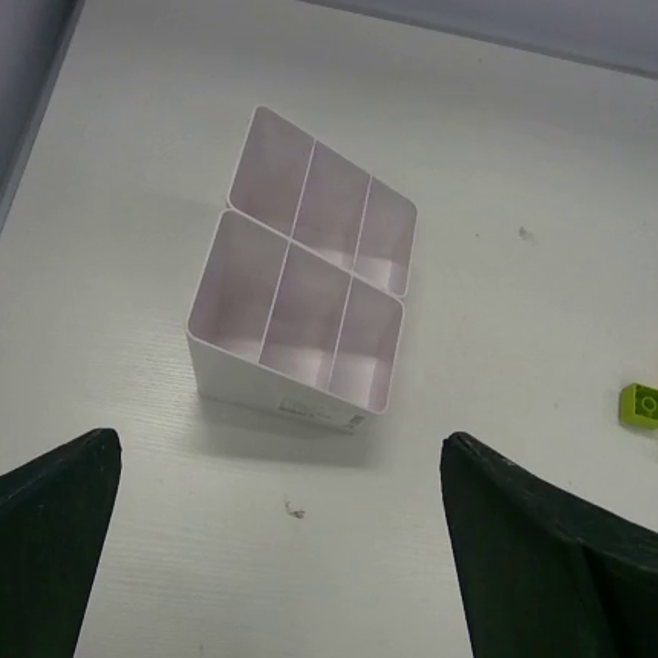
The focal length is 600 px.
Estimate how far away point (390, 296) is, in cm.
45.1
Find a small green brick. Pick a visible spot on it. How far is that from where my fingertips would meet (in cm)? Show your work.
Where the fingertips would meet: at (276, 441), depth: about 14.9 cm
Small green brick: at (643, 403), depth: about 52.3 cm
Ahead = object depth - fingertip depth = 52.3 - 14.9 = 37.4 cm
Right of the fingertips: about 30.9 cm
Down from the fingertips: about 0.9 cm
Total distance = sqrt(ahead^2 + right^2 + down^2) = sqrt(37.4^2 + 30.9^2 + 0.9^2) = 48.5 cm
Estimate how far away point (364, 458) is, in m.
0.486
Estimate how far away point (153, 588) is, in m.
0.432
